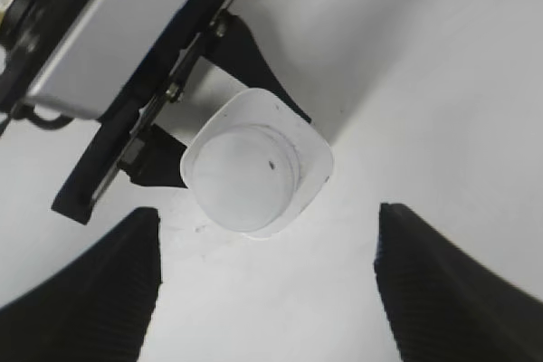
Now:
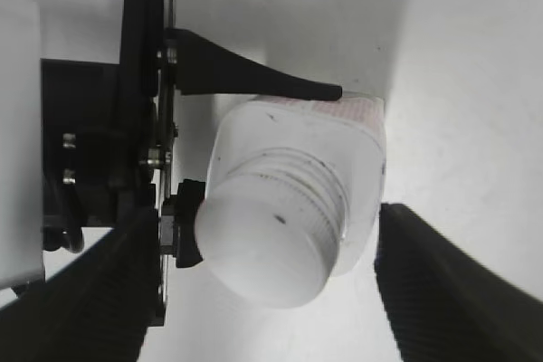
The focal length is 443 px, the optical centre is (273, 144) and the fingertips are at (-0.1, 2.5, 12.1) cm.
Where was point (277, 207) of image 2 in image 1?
[273, 157]
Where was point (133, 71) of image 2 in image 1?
[189, 23]
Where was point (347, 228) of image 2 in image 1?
[292, 201]
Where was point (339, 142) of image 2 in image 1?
[311, 146]
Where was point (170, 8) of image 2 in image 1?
out of view
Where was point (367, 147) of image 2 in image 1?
[326, 159]
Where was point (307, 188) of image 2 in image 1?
[288, 159]
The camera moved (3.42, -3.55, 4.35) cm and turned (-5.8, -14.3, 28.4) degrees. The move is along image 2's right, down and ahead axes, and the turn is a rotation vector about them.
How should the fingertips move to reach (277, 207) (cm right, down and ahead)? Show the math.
Match in image 1: (273, 157)
Lens distortion: small
Without the rotation = (273, 157) rotated by (5.8, 14.3, -28.4) degrees = (377, 84)
Shift in y = 84 - 207 = -123 px
Pixels from centre = 84 - 144 = -60 px
Depth = (focal length * move down - pixels from centre * move ahead) / shift = (443 * (-3.55) - (-60) * 4.35) / (-123) = (-1572.65 - (-261)) / (-123) = -1311.65 / (-123) = 10.7 cm
Right of the camera = (x - centre x) * depth / focal length = (277 - 273) * 10.7 / 443 = 0.1 cm
Down from the camera = (y - centre y) * depth / focal length = (207 - 144) * 10.7 / 443 = 1.5 cm
From the fingertips = (right, down, depth) - fingertips = (0.1, 1.5, 10.7) - (-0.1, 2.5, 12.1) = (0.2, -1.0, -1.4) cm
Would closing now pinch that exact spot? maybe
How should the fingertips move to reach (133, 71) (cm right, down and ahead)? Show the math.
Match in image 1: (189, 23)
Lens distortion: small
Without the rotation = (189, 23) rotated by (5.8, 14.3, -28.4) degrees = (237, 8)
Shift in x = 237 - 133 = 104 px
Pixels from centre = 237 - 273 = -36 px
Depth = (focal length * move right - pixels from centre * move ahead) / shift = (443 * 3.42 - (-36) * 4.35) / 104 = (1515.06 - (-156.6)) / 104 = 1671.66 / 104 = 16.1 cm
Right of the camera = (x - centre x) * depth / focal length = (133 - 273) * 16.1 / 443 = -5.1 cm
Down from the camera = (y - centre y) * depth / focal length = (71 - 144) * 16.1 / 443 = -2.7 cm
From the fingertips = (right, down, depth) - fingertips = (-5.1, -2.7, 16.1) - (-0.1, 2.5, 12.1) = (-5.0, -5.2, 4.0) cm
Would closing now pinch that exact spot? no
